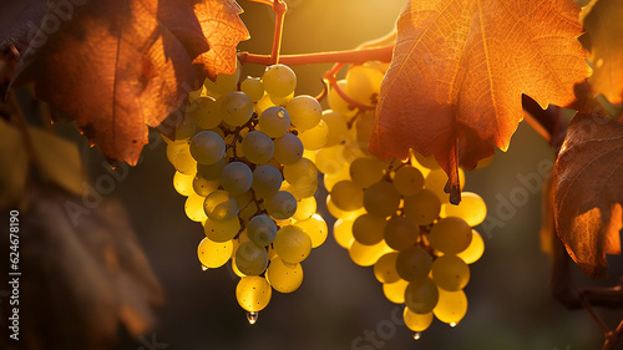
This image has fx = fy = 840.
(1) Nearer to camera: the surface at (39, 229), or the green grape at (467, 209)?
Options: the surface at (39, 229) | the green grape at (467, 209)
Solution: the green grape at (467, 209)
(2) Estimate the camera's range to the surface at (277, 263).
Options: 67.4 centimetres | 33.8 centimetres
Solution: 33.8 centimetres
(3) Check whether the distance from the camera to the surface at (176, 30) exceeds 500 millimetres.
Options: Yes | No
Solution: No
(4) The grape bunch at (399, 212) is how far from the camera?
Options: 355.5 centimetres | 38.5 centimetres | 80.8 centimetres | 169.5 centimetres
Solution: 38.5 centimetres
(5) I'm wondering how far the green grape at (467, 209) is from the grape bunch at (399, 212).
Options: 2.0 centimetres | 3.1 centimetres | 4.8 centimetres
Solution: 3.1 centimetres
